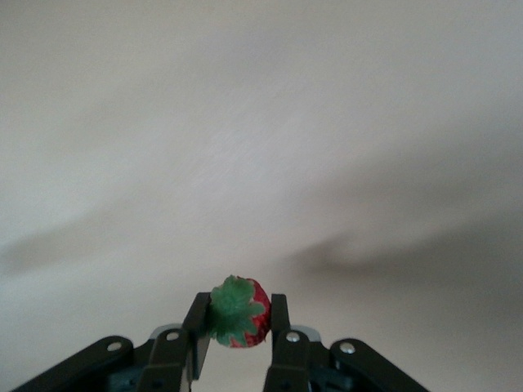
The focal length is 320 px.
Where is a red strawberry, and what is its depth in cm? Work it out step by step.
Location: (239, 318)
Edge pixels: (239, 277), (239, 347)
Span in the image = 347 − 277 = 70 px
Real span ≈ 3.1 cm
Distance = focal length × real span ÷ span in the image = 320 × 3.1 ÷ 70 = 14.2 cm
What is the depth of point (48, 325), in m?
0.294
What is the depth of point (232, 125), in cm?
23.2
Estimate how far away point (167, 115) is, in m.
0.242
